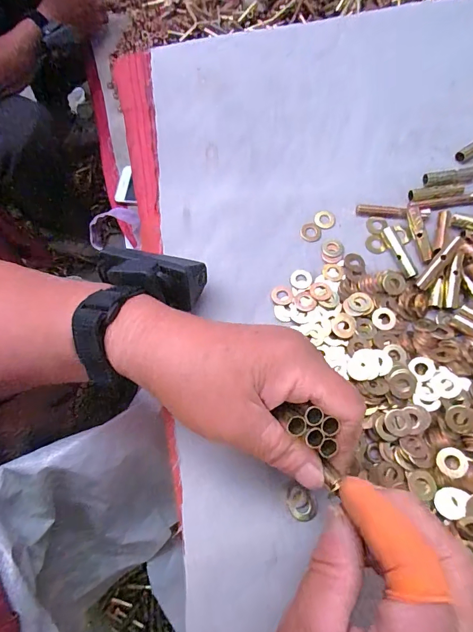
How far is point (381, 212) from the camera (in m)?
0.305
